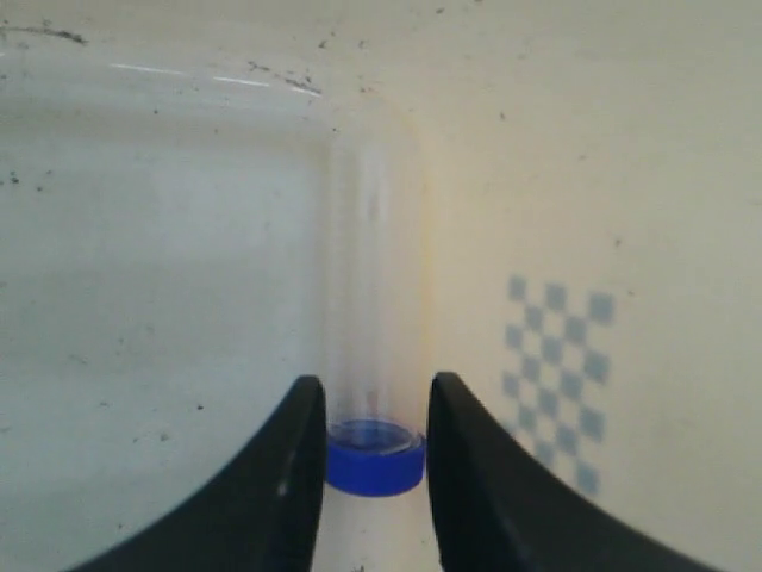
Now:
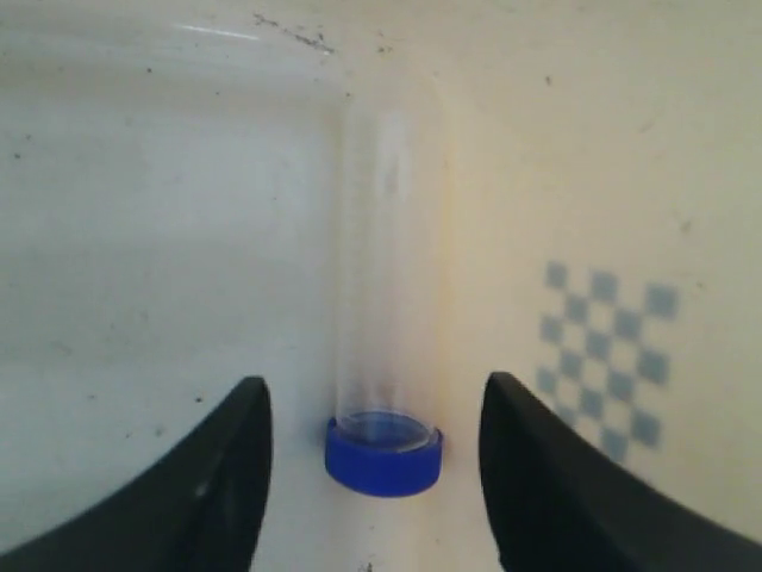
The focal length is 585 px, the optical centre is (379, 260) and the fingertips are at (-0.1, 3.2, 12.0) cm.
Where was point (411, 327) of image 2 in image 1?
[394, 339]
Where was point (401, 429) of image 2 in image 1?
[385, 435]
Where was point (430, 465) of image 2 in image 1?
[413, 466]
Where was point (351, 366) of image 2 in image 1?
[339, 377]
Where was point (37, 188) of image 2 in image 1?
[56, 217]
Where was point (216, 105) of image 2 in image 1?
[215, 141]
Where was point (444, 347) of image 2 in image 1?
[426, 358]
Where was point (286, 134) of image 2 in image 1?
[278, 166]
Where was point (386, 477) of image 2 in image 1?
[374, 478]
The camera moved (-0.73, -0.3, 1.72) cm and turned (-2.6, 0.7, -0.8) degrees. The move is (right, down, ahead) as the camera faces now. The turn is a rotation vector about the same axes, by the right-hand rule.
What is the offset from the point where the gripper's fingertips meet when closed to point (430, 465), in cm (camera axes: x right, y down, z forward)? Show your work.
Match in image 1: (413, 466)
Lens distortion: small
With the camera's turn undone = (413, 466) rotated by (2.6, -0.7, 0.8) degrees = (403, 437)
Shift in y = 437 - 465 = -28 px
Pixels from centre = 437 - 260 = 177 px
Depth = (focal length * move down - pixels from centre * move ahead) / shift = (585 * (-0.3) - 177 * 1.72) / (-28) = (-175.5 - 304.44) / (-28) = -479.94 / (-28) = 17.1 cm
Right of the camera = (x - centre x) * depth / focal length = (430 - 379) * 17.1 / 585 = 1.5 cm
Down from the camera = (y - centre y) * depth / focal length = (465 - 260) * 17.1 / 585 = 6.0 cm
From the fingertips = (right, down, depth) - fingertips = (1.5, 6.0, 17.1) - (-0.1, 3.2, 12.0) = (1.6, 2.8, 5.1) cm
Between the fingers? no
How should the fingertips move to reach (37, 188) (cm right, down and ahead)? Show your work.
Match in image 1: (56, 217)
Lens distortion: small
With the camera's turn undone = (56, 217) rotated by (2.6, -0.7, 0.8) degrees = (46, 185)
Shift in x = 46 - 37 = 9 px, too small to triangulate
Depth by eye: about 14.3 cm
Right of the camera: about -8.2 cm
Down from the camera: about -1.7 cm
From the fingertips = (right, down, depth) - fingertips = (-8.2, -1.7, 14.3) - (-0.1, 3.2, 12.0) = (-8.1, -4.9, 2.3) cm
Between the fingers? no
